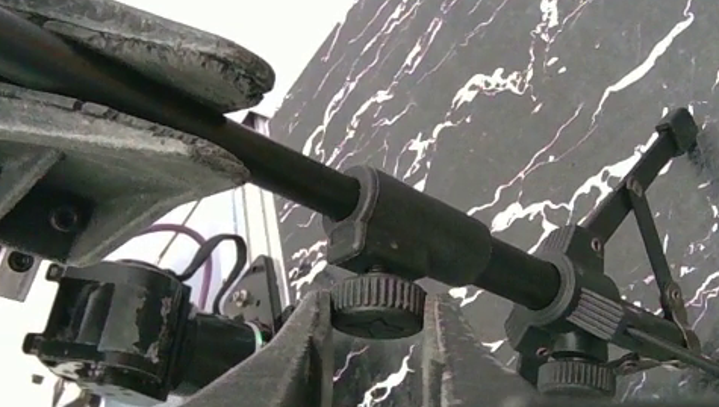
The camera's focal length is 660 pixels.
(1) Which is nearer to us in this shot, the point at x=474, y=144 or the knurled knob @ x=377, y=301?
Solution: The knurled knob @ x=377, y=301 is nearer the lens.
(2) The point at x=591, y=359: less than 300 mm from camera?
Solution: yep
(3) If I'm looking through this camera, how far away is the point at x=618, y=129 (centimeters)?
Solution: About 30.0 cm.
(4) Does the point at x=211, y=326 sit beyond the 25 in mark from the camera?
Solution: nope
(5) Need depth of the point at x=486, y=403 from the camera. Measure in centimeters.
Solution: I'd say 8.0 cm.
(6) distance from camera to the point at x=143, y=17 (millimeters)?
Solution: It's roughly 116 mm from the lens.
